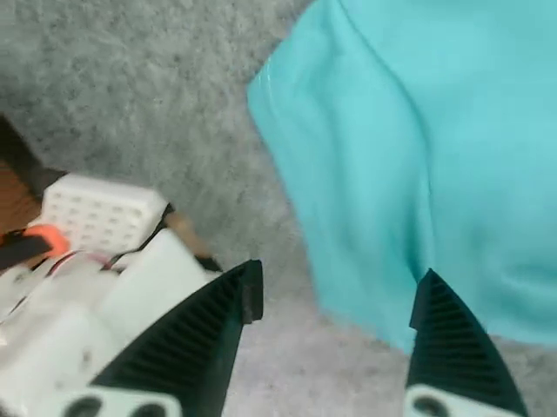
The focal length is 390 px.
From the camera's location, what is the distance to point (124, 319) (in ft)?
0.548

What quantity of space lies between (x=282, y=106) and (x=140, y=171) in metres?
0.076

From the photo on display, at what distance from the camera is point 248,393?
0.879 feet

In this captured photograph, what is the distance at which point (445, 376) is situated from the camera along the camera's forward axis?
3.21 inches

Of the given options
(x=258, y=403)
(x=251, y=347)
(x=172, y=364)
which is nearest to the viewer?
(x=172, y=364)

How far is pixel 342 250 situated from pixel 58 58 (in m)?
0.142

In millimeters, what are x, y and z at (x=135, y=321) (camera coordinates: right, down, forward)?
(-66, 49, 170)

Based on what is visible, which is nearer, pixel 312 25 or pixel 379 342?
pixel 312 25

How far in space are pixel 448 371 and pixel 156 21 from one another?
14.2 cm

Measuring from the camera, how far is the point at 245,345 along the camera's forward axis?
236 millimetres

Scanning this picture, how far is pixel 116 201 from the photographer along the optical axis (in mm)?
176

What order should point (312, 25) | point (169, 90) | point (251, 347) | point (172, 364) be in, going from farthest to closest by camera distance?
point (251, 347), point (169, 90), point (312, 25), point (172, 364)

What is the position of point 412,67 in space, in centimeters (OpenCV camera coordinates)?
(3.9, -4.4, 12.2)

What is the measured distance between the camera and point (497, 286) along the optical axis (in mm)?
157

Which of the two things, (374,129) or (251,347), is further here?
(251,347)

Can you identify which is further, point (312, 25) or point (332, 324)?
point (332, 324)

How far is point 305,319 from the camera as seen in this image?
206mm

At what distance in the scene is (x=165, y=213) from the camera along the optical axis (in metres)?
0.190

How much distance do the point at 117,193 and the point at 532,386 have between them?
0.210 metres

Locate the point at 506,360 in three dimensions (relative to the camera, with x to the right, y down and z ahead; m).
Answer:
(0.099, 0.069, 0.178)

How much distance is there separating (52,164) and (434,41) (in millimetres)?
174

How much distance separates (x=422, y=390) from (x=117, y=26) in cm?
15.3

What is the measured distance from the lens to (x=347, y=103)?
0.134 metres
